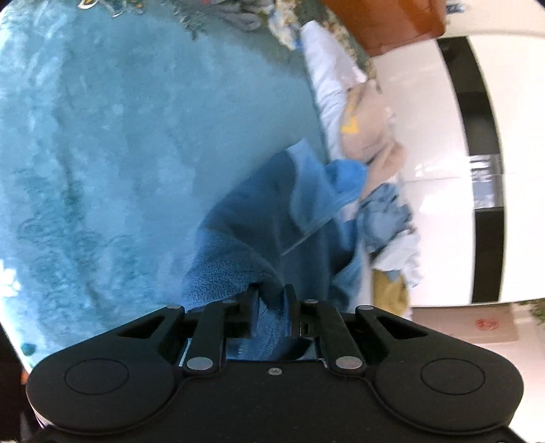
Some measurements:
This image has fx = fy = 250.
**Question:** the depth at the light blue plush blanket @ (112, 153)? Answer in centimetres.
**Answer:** Roughly 18.8 centimetres.

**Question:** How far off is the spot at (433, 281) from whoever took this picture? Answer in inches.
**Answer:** Roughly 69.3 inches.

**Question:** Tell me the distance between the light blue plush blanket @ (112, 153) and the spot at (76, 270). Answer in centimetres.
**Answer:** Roughly 10.6 centimetres.

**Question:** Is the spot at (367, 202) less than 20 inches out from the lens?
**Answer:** No.

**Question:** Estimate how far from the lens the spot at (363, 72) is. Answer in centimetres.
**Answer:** Roughly 109.5 centimetres.

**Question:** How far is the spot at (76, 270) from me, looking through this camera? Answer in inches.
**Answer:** Roughly 6.1 inches.

